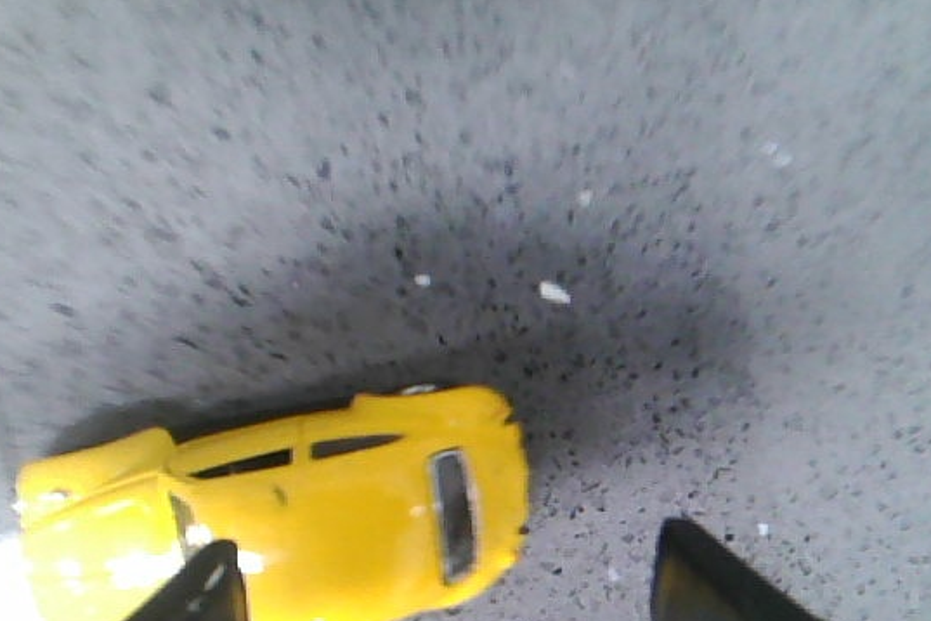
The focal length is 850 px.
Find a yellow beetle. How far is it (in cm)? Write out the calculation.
Location: (373, 512)
Edge pixels: (30, 569), (526, 487)
Size in pixels = √((526 - 30)² + (569 - 487)²) = 503 px
Real size ≈ 9.7 cm
Distance from the camera = focal length · real size / size in pixels = 850 · 9.7 / 503 = 16.4 cm
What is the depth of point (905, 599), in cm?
21.9
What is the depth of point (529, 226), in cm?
19.4
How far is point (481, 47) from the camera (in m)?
0.19
